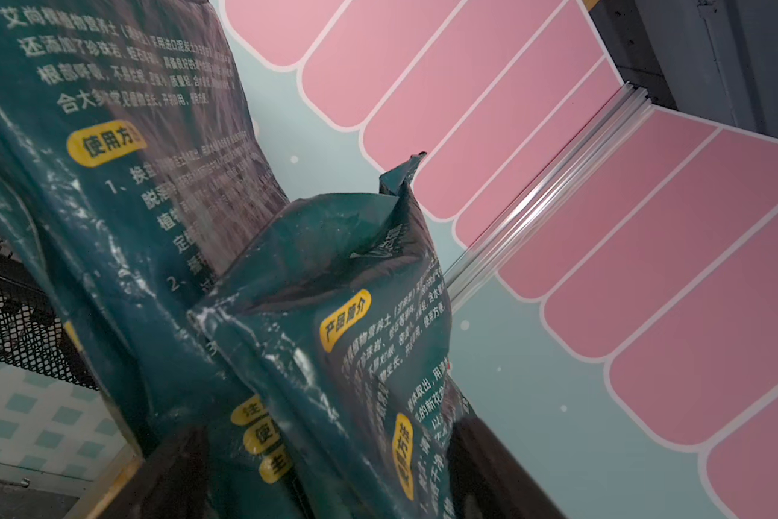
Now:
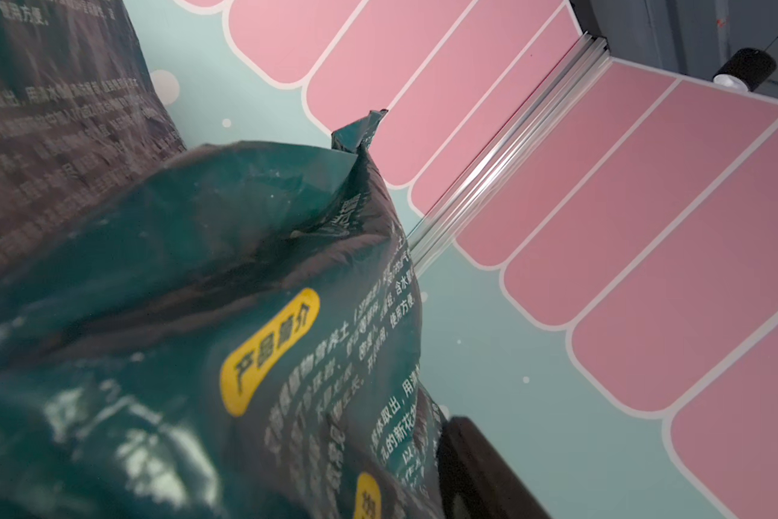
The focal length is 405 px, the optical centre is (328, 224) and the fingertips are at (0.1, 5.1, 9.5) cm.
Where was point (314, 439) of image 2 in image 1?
[368, 386]
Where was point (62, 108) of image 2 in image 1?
[216, 158]
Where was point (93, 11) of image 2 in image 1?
[224, 86]
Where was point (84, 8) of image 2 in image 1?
[221, 86]
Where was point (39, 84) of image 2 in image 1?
[206, 143]
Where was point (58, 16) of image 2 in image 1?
[212, 96]
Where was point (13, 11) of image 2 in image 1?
[195, 98]
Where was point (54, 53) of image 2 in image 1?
[210, 121]
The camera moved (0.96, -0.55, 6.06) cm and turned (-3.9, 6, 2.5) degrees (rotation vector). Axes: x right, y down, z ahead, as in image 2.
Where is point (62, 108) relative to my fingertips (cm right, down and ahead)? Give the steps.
In image 1: (216, 158)
Lens distortion: small
Without the rotation = (216, 158) rotated by (3.9, -6, -2.5) degrees = (163, 133)
Disparity in x = 163 - 62 = 101 px
Pixels from centre = 163 - 328 = -165 px
Depth = (focal length · move right - pixels from centre · move ahead) / disparity = (405 · 0.96 - (-165) · 6.06) / 101 = (388.8 - (-999.9)) / 101 = 1388.7 / 101 = 13.7 cm
Right of the camera ≈ -8.9 cm
Down from the camera ≈ -3.7 cm
Offset = (right, down, depth) - fingertips = (-8.9, -3.7, 13.7) - (0.1, 5.1, 9.5) = (-9.0, -8.8, 4.2) cm
Between the fingers? no
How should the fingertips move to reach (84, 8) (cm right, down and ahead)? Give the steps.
In image 1: (221, 86)
Lens distortion: small
Without the rotation = (221, 86) rotated by (3.9, -6, -2.5) degrees = (164, 55)
Disparity in x = 164 - 84 = 80 px
Pixels from centre = 164 - 328 = -164 px
Depth = (focal length · move right - pixels from centre · move ahead) / disparity = (405 · 0.96 - (-164) · 6.06) / 80 = (388.8 - (-993.84)) / 80 = 1382.64 / 80 = 17.3 cm
Right of the camera ≈ -10.5 cm
Down from the camera ≈ -8.5 cm
Offset = (right, down, depth) - fingertips = (-10.5, -8.5, 17.3) - (0.1, 5.1, 9.5) = (-10.6, -13.6, 7.8) cm
Between the fingers? no
